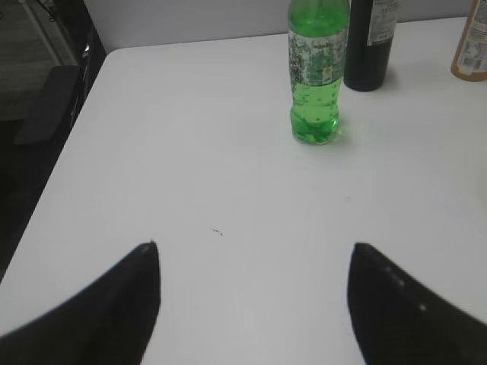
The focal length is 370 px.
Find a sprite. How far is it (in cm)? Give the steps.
Position in the image: (318, 71)
Edge pixels: (289, 72), (343, 72)
Span in pixels = 343 - 289 = 54 px
Real span ~ 5.7 cm
Distance from the camera = focal length * real span / span in pixels = 370 * 5.7 / 54 = 39.1 cm
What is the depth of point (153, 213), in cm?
42.9
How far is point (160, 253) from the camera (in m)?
0.395
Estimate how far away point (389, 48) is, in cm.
49.0
